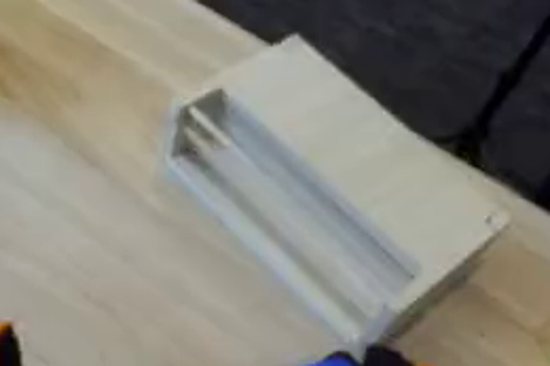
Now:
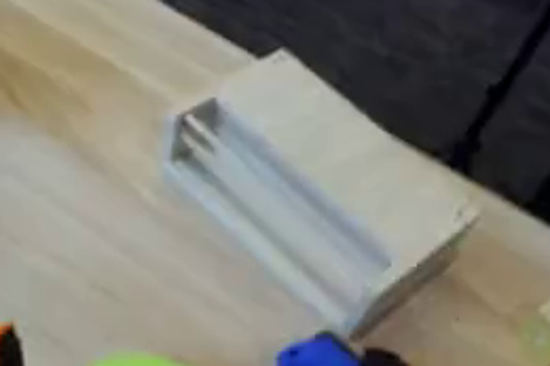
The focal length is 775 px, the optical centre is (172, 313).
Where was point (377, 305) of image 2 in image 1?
[397, 321]
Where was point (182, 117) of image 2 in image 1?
[186, 109]
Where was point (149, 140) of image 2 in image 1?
[149, 134]
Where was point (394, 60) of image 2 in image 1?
[402, 42]
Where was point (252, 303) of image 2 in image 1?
[259, 316]
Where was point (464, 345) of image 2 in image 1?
[489, 365]
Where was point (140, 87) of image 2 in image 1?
[140, 75]
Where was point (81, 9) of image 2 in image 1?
out of view
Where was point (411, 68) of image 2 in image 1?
[419, 52]
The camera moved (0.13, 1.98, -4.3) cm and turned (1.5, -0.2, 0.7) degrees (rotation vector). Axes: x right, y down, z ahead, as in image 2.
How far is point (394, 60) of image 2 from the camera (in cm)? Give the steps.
In image 1: (402, 42)
Lens distortion: small
Without the rotation = (402, 42) rotated by (-1.5, 0.2, -0.7) degrees = (400, 62)
Parallax in x = 400 − 394 = 6 px, too small to triangulate
Estimated depth ≈ 200.5 cm
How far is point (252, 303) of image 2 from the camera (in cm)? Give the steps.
In image 1: (259, 316)
Lens distortion: small
Without the rotation = (259, 316) rotated by (-1.5, 0.2, -0.7) degrees = (262, 335)
Parallax in y = 335 − 303 = 32 px
Pixels from centre = 335 − 313 = 22 px
Depth = (focal length × move down − pixels from centre × move ahead) ÷ parallax = (775 × 1.98 − 22 × (-4.3)) ÷ 32 = (1534.5 − (-94.6)) ÷ 32 = 1629.1 ÷ 32 = 50.9 cm
